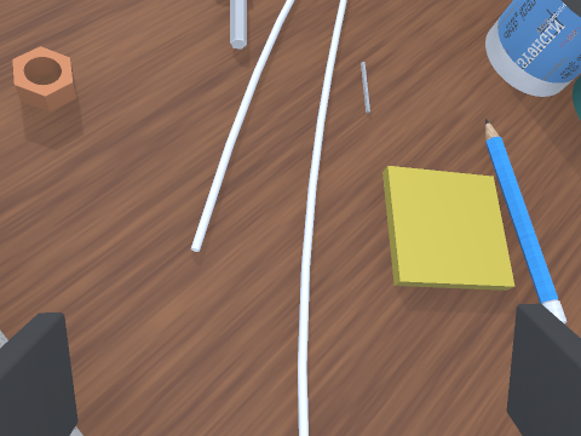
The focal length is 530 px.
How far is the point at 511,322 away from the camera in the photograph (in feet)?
0.925

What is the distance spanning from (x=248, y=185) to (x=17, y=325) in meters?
0.123

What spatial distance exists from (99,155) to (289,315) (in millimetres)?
122

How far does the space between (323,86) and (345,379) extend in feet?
0.542

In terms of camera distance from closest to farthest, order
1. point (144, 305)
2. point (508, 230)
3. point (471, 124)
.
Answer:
point (144, 305), point (508, 230), point (471, 124)

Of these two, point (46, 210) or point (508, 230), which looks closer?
point (46, 210)

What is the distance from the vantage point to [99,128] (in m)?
0.272

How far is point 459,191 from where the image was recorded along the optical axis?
0.298 m

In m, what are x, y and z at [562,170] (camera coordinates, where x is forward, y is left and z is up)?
(0.334, -0.173, 0.030)

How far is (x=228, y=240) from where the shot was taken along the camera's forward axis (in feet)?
0.866

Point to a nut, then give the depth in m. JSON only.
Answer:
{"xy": [42, 67], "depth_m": 0.272}

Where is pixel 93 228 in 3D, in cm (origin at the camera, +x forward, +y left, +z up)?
(25.1, 9.2, -0.5)

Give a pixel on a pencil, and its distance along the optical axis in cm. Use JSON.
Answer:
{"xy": [522, 224], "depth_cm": 29.8}

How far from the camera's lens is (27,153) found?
258mm

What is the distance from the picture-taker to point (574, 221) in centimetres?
32.0

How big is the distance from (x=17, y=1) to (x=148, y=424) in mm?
230

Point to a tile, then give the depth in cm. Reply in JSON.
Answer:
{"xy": [446, 230], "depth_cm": 28.6}

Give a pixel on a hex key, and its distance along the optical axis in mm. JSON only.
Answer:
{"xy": [239, 23], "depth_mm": 308}

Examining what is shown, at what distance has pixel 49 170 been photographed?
0.844 feet

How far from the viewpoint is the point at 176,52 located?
30.1cm

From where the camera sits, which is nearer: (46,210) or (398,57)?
(46,210)
